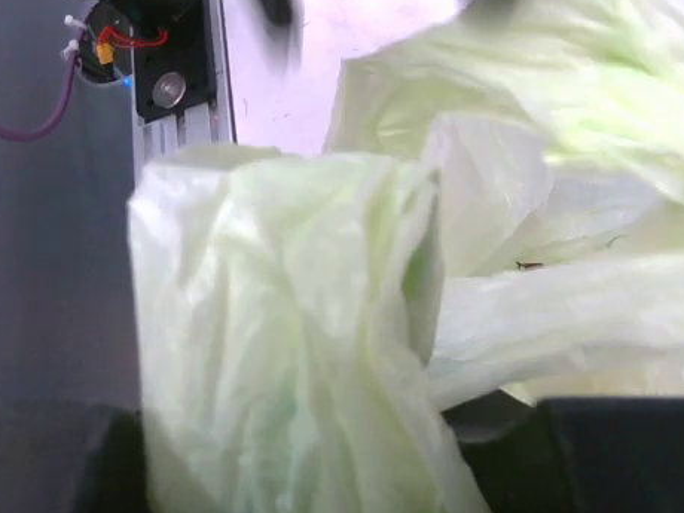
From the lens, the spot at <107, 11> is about 49.3 cm away.
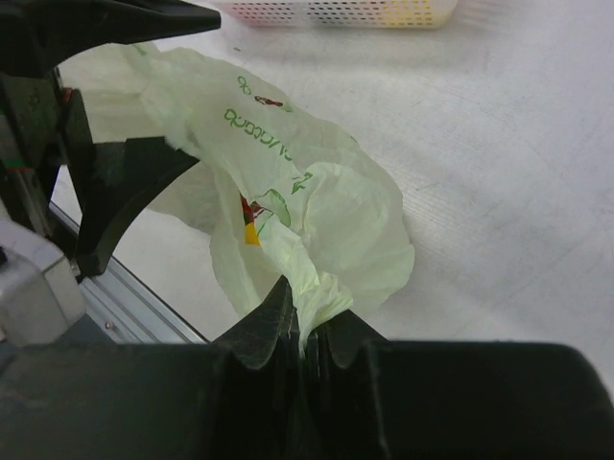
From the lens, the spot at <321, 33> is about 48.5 cm away.
